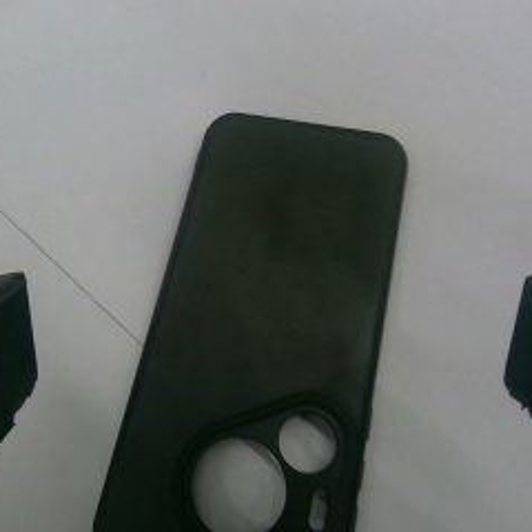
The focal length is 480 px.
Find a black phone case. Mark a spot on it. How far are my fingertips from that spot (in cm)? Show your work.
Where the fingertips would meet: pixel (261, 293), depth ≈ 11.2 cm
Black phone case: pixel (260, 349), depth ≈ 16.2 cm
Ahead = object depth − fingertip depth = 16.2 − 11.2 = 5.0 cm
Right of the fingertips ≈ 0.4 cm
Down from the fingertips ≈ 2.1 cm
Distance = √(ahead² + right² + down²) = √(5.0² + 0.4² + 2.1²) = 5.4 cm
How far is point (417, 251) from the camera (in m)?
0.18
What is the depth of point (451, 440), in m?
0.15
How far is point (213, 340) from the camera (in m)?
0.16
